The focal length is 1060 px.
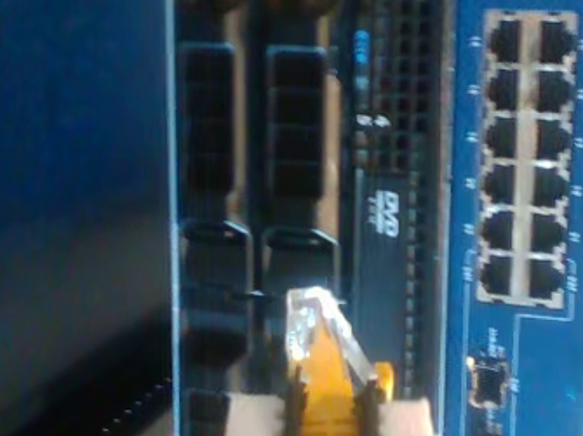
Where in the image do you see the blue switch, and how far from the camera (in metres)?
[545,193], 0.309 metres

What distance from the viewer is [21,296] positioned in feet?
1.684

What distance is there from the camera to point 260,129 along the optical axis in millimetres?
317

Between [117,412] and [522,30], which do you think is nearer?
[522,30]

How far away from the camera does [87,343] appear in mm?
584

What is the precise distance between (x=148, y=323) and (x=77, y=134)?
157 mm

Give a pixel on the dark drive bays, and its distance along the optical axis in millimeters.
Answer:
(261,106), 316 millimeters

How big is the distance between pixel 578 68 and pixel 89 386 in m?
0.375

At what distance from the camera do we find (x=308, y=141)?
1.029 ft

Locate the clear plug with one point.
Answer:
(312, 325)

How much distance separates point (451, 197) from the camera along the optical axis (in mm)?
318

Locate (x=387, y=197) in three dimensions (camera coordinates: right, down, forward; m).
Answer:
(0.028, -0.006, 0.313)

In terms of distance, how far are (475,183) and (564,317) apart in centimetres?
4.8

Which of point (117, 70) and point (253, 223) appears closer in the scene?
point (253, 223)

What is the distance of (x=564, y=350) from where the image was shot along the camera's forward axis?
1.041 feet

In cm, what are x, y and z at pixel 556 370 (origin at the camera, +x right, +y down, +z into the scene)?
(8.0, 4.6, 31.9)

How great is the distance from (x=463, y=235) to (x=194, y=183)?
0.276 ft

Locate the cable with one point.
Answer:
(322, 428)

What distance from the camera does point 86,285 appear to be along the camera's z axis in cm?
57.4

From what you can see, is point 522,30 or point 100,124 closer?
point 522,30

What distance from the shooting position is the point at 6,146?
0.487 m
